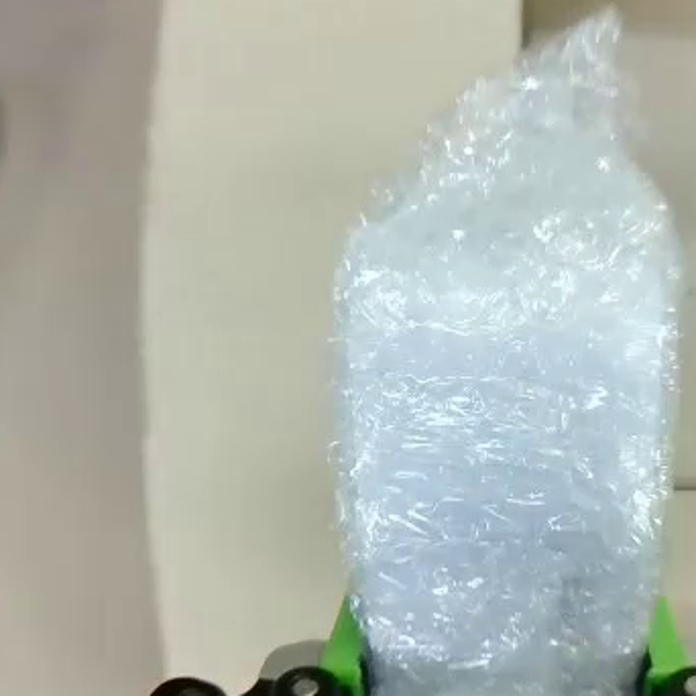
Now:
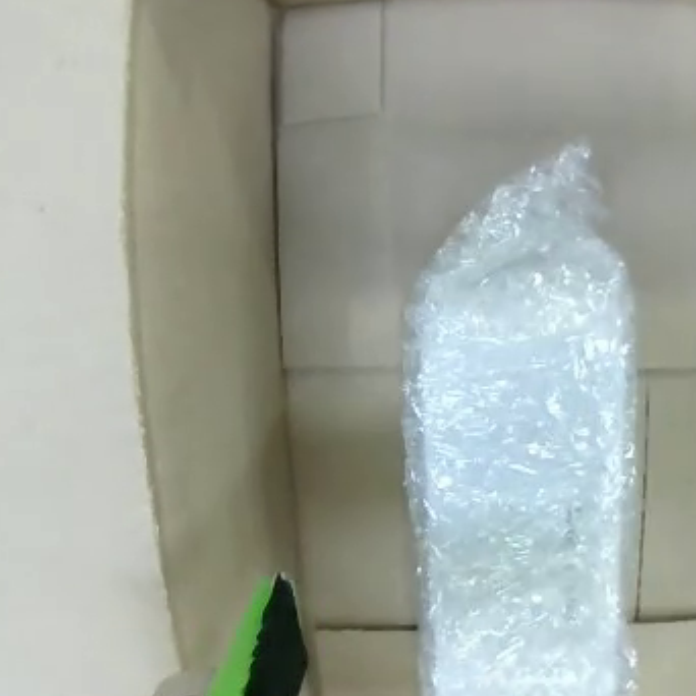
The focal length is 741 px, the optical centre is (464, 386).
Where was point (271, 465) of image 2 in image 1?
hidden
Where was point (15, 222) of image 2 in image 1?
[441, 122]
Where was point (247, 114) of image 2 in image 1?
hidden
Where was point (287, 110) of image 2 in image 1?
hidden
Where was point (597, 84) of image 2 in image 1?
out of view
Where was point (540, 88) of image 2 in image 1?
out of view
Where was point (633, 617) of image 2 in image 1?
out of view
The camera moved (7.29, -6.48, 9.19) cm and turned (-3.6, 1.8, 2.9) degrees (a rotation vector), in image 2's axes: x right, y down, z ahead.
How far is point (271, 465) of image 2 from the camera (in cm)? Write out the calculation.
Same point in image 1: hidden, so can't triangulate
Estimated depth ≈ 23.1 cm
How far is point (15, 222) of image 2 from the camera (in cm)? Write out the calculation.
Same point in image 1: (441, 122)
Lens distortion: too large to triangulate
Estimated depth ≈ 13.0 cm
